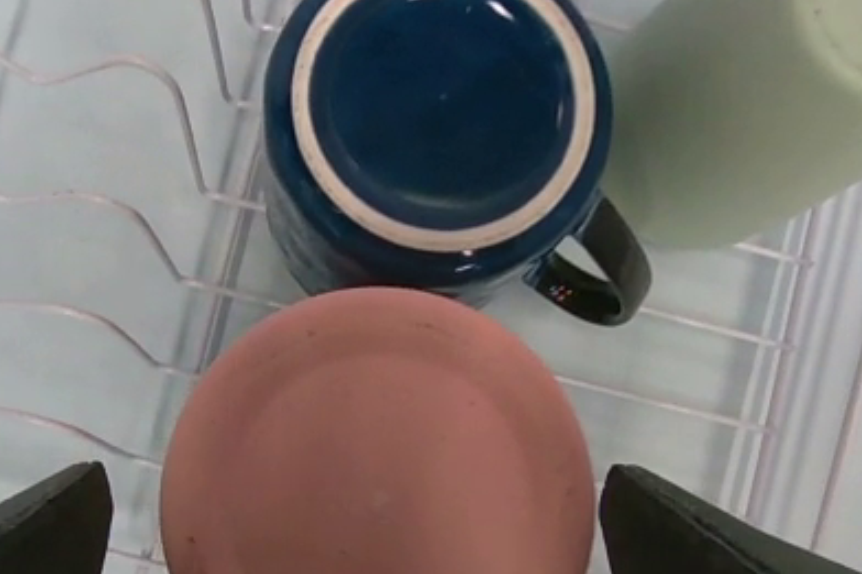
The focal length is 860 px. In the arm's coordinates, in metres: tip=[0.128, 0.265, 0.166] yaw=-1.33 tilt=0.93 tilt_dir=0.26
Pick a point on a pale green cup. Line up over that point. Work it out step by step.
Pale green cup: at (858, 16)
Where the gripper would land: (354, 487)
Offset right in the image ~ 0.106 m
Offset up in the image ~ 0.096 m
Image right, in the arm's axes = (cos(yaw), sin(yaw)) = (cos(-1.33), sin(-1.33)) = (0.238, -0.971)
Image up, in the arm's axes = (-sin(yaw), cos(yaw)) = (0.971, 0.238)
Move = offset right * image right + offset up * image up = 0.106 * (0.238, -0.971) + 0.096 * (0.971, 0.238) = (0.118, -0.080) m
New position = tip + move = (0.128, 0.265) + (0.118, -0.080) = (0.246, 0.185) m
Distance to move = sqrt(0.118**2 + (-0.080)**2) = 0.143 m
Lined up before the move (within 0.02 m)? 0.143 >= 0.02, so no
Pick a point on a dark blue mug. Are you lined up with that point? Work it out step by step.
Dark blue mug: at (436, 89)
Where the gripper would land: (354, 487)
Offset right in the image ~ 0.017 m
Offset up in the image ~ 0.087 m
Image right, in the arm's axes = (cos(yaw), sin(yaw)) = (cos(-1.33), sin(-1.33)) = (0.238, -0.971)
Image up, in the arm's axes = (-sin(yaw), cos(yaw)) = (0.971, 0.238)
Move = offset right * image right + offset up * image up = 0.017 * (0.238, -0.971) + 0.087 * (0.971, 0.238) = (0.089, 0.004) m
New position = tip + move = (0.128, 0.265) + (0.089, 0.004) = (0.217, 0.269) m
Distance to move = sqrt(0.089**2 + 0.004**2) = 0.089 m
Lined up (within 0.02 m)? 0.089 >= 0.02, so no
